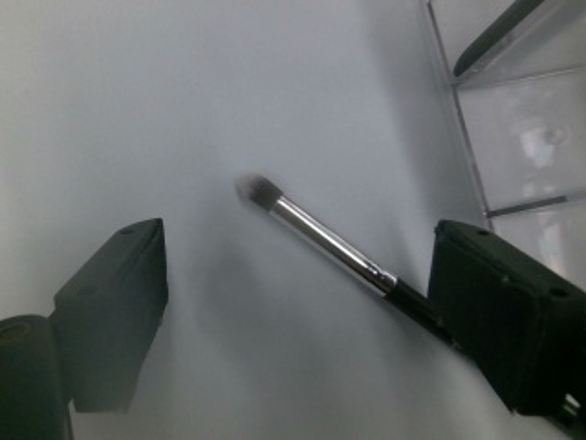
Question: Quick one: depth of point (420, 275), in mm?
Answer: approximately 122 millimetres

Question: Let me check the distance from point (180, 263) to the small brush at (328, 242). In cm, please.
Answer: approximately 4.4 centimetres

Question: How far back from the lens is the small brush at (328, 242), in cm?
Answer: approximately 12.0 centimetres

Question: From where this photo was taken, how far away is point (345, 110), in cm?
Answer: approximately 12.6 centimetres

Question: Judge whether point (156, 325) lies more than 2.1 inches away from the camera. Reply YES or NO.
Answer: YES

